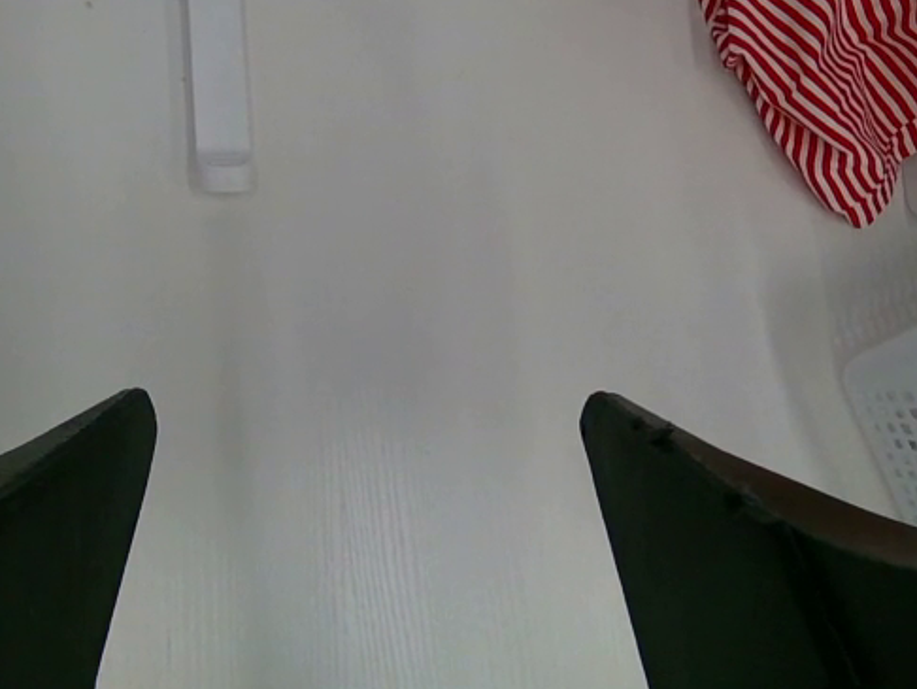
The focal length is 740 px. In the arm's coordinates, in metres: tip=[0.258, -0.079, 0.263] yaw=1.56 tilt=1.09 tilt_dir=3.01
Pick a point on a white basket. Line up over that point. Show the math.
White basket: pixel (906, 393)
Where the gripper would land: (266, 448)
Error right in the picture ~ 0.357 m
Error up in the picture ~ 0.037 m
Picture right, in the arm's axes = (cos(yaw), sin(yaw)) = (cos(1.56), sin(1.56)) = (0.011, 1.000)
Picture up, in the arm's axes = (-sin(yaw), cos(yaw)) = (-1.000, 0.011)
Move = error right * picture right + error up * picture up = 0.357 * (0.011, 1.000) + 0.037 * (-1.000, 0.011) = (-0.033, 0.357) m
Goal = tip + move = (0.258, -0.079) + (-0.033, 0.357) = (0.225, 0.278) m
Length of the move = sqrt((-0.033)**2 + 0.357**2) = 0.359 m
Lined up before moving (within 0.02 m)? 0.359 >= 0.02, so no
